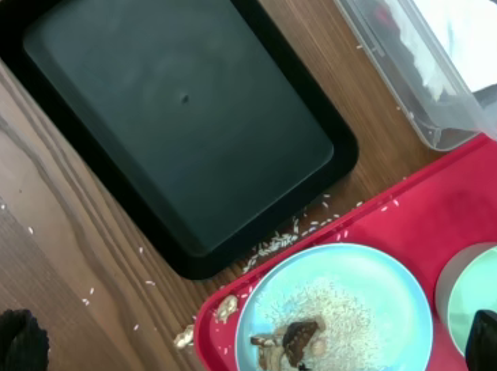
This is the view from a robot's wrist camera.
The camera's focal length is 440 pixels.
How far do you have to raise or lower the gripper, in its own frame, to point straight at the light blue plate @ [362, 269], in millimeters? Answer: down by 190
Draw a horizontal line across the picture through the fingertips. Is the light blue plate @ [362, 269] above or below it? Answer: above
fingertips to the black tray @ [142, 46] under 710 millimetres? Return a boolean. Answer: true
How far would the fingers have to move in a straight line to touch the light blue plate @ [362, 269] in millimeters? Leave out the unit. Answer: 342
